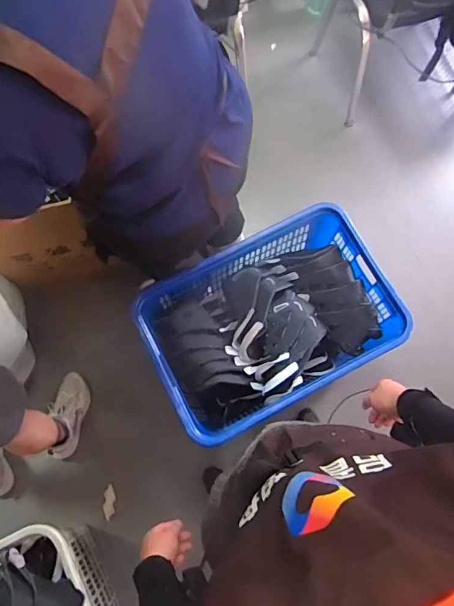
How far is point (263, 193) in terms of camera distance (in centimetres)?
190.9

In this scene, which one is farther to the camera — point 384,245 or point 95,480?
point 384,245

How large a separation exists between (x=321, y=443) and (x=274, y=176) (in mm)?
1481

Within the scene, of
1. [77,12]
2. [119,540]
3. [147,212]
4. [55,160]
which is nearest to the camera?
[77,12]

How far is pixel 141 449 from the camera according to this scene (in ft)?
5.320

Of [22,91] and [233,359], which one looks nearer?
[22,91]

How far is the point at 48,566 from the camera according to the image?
1.235 metres

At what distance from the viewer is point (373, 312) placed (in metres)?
1.475

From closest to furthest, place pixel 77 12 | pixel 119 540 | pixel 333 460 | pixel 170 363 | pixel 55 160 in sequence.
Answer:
pixel 333 460, pixel 77 12, pixel 55 160, pixel 170 363, pixel 119 540

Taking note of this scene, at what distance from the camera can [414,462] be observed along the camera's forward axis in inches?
16.09

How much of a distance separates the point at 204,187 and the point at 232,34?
1.104 metres

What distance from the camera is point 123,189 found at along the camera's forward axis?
0.741 meters

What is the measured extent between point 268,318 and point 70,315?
28.36 inches

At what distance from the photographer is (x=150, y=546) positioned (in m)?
0.764

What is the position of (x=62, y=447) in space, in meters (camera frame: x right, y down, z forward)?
(-0.564, 0.499, 1.557)

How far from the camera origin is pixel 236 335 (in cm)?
141.9

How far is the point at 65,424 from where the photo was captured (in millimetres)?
1534

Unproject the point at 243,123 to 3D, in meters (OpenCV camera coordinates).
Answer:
(0.034, -0.349, 0.892)

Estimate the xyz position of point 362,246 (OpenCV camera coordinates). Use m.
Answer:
(0.430, -0.179, 1.429)

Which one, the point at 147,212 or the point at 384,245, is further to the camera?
the point at 384,245

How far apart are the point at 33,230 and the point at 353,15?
4.651 feet

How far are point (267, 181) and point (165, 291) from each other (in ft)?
2.425

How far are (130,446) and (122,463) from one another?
6.4 centimetres
